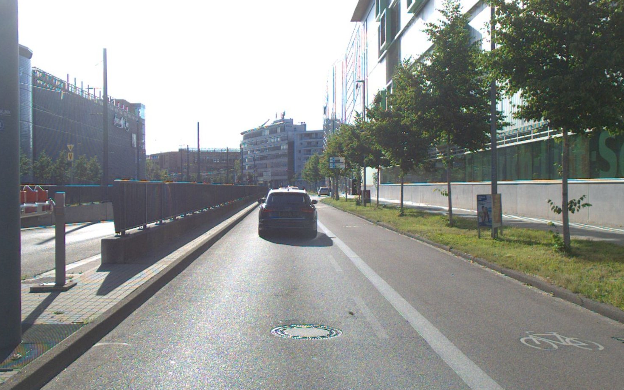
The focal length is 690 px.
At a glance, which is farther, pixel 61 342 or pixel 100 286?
pixel 100 286

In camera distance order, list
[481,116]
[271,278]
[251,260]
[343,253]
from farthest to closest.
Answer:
[481,116] → [343,253] → [251,260] → [271,278]

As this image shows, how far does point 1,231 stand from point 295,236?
15.0 meters

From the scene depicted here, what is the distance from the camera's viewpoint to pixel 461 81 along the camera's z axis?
2355 cm

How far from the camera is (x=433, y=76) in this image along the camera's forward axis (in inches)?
901

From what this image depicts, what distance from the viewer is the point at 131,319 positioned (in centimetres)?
789

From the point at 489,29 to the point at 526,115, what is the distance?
213 centimetres

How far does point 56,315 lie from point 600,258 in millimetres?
9993

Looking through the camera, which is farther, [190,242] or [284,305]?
[190,242]

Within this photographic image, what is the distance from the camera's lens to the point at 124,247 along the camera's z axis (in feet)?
40.4

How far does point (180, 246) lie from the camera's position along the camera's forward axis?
15.6m

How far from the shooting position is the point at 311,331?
293 inches

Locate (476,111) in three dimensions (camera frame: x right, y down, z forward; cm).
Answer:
(538, -259, 2252)

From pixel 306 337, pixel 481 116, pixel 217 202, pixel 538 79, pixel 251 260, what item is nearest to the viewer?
pixel 306 337

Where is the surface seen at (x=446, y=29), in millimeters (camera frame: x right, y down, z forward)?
(4693, -5496, 23968)

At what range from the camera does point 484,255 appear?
47.7ft

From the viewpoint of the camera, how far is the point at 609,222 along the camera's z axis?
872 inches

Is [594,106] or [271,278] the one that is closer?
[271,278]

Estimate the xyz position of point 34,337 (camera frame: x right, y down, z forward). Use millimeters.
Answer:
(-2618, 1278, 6449)

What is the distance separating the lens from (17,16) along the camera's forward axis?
614cm

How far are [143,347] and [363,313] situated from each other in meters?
2.93

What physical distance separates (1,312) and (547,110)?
10720 mm

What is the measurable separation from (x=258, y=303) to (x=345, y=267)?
14.0ft
